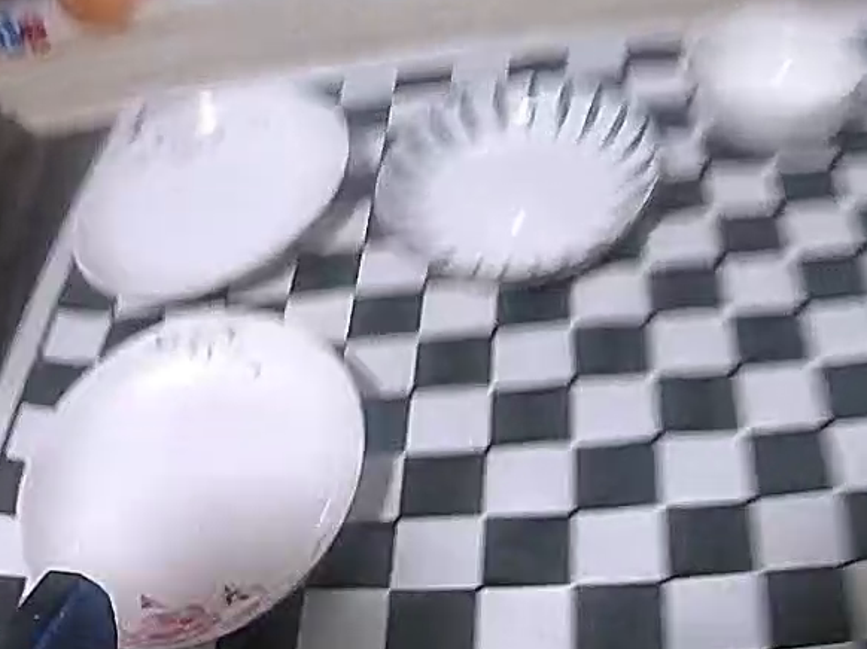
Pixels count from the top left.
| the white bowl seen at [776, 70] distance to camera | 54 centimetres. |
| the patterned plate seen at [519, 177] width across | 18 centimetres. |
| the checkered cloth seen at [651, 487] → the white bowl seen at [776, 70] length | 27 centimetres. |
